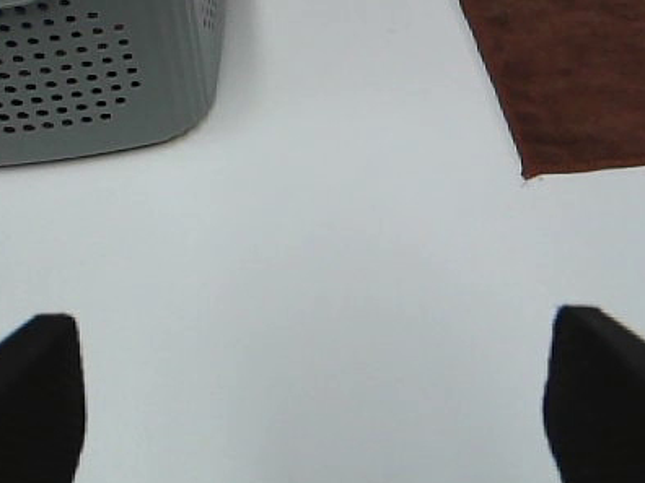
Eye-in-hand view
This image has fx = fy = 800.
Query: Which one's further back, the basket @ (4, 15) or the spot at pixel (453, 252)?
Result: the spot at pixel (453, 252)
